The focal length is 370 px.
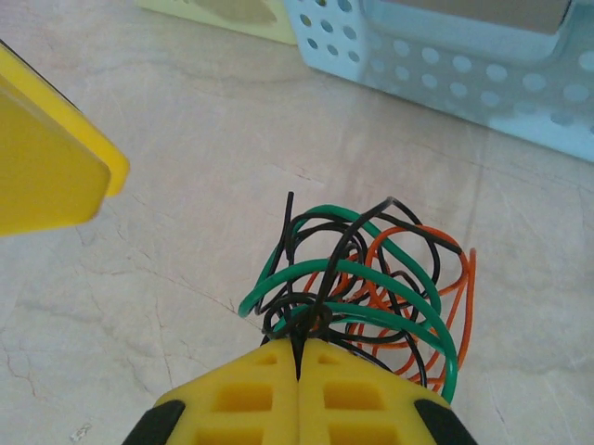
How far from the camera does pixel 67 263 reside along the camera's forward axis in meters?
0.220

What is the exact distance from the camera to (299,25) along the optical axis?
202 mm

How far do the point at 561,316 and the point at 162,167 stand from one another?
0.222 m

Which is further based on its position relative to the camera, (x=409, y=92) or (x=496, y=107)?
(x=409, y=92)

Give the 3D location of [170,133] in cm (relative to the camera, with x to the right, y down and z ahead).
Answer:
(-8.3, -6.2, 24.7)

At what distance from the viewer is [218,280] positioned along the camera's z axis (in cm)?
18.6

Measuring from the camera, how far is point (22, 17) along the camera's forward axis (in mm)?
397

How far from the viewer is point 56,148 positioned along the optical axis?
2.87 inches

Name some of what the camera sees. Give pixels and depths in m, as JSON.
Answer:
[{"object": "table", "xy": [186, 213], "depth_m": 0.212}]

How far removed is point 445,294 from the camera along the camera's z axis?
150mm

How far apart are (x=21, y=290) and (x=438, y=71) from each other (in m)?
0.263

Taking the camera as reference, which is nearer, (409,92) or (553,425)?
(553,425)

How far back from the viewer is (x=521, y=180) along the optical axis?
167mm

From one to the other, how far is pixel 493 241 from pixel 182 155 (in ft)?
0.601

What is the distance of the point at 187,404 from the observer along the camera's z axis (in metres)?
0.062

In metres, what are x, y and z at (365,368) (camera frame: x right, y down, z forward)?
(0.015, 0.029, 0.074)

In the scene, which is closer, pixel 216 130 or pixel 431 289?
pixel 431 289

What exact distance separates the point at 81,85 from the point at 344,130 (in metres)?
0.238
